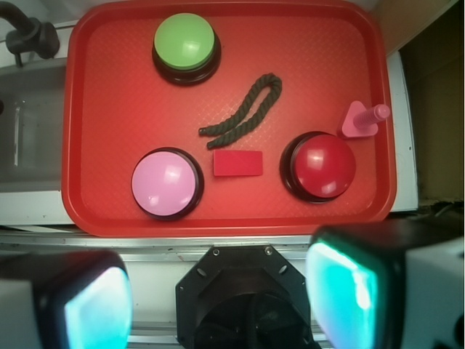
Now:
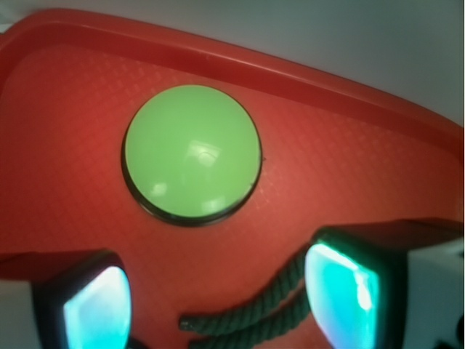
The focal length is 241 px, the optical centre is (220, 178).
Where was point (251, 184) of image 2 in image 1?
[213, 46]
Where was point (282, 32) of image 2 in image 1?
out of view
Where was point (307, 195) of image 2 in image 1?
[251, 59]
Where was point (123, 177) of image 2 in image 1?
[156, 70]
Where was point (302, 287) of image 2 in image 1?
[260, 104]
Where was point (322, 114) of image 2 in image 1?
[250, 18]
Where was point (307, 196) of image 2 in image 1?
[251, 59]
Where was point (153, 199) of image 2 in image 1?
[171, 62]
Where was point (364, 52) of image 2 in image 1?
out of view
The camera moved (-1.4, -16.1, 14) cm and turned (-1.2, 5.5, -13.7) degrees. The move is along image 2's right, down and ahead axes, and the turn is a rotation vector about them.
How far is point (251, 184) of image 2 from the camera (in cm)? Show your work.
In image 1: (213, 46)
Lens distortion: small
Without the rotation = (213, 46) rotated by (1.2, -5.5, 13.7) degrees = (222, 39)
Shift in y = 39 - 184 = -145 px
Pixels from centre = 39 - 178 = -139 px
Depth = (focal length * move down - pixels from centre * move ahead) / shift = (241 * (-16.1) - (-139) * 14) / (-145) = (-3880.1 - (-1946)) / (-145) = -1934.1 / (-145) = 13.3 cm
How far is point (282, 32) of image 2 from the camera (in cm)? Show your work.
In image 1: out of view, so can't triangulate
Estimated depth: about 13.8 cm
